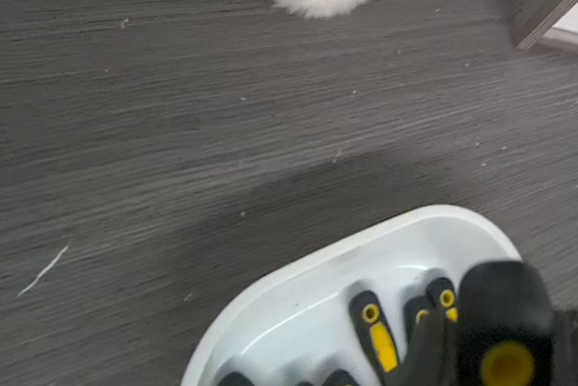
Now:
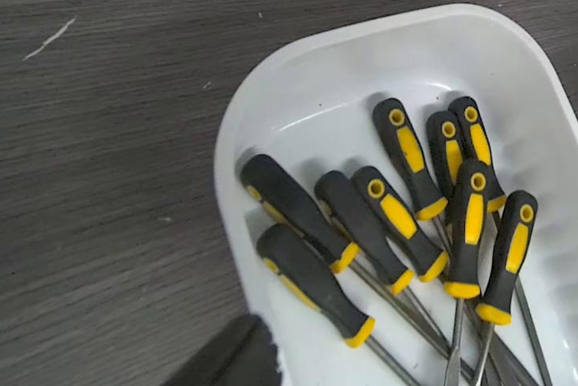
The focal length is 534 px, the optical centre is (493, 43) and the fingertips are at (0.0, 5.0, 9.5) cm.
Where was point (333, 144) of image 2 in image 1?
[310, 344]
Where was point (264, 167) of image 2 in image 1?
out of view
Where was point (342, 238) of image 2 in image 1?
out of view
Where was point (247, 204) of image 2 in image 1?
out of view
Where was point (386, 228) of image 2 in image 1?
out of view
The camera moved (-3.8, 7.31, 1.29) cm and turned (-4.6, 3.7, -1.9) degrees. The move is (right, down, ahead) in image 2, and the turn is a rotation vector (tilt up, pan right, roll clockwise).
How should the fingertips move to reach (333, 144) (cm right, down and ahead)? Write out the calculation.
Same point in image 1: (310, 344)
Lens distortion: small, but non-square pixels can throw off triangulation
Depth by eye ≈ 26.5 cm
Right of the camera ≈ -8.0 cm
Down from the camera ≈ 4.7 cm
From the fingertips = (right, down, depth) − fingertips = (-8.0, 4.7, 26.5) − (0.0, 5.0, 9.5) = (-8.0, -0.3, 17.0) cm
Between the fingers? no
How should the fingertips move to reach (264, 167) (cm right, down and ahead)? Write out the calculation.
Same point in image 1: out of view, so can't triangulate
Depth by eye ≈ 22.9 cm
Right of the camera ≈ -9.8 cm
Down from the camera ≈ 5.0 cm
From the fingertips = (right, down, depth) − fingertips = (-9.8, 5.0, 22.9) − (0.0, 5.0, 9.5) = (-9.8, 0.0, 13.4) cm
Between the fingers? no
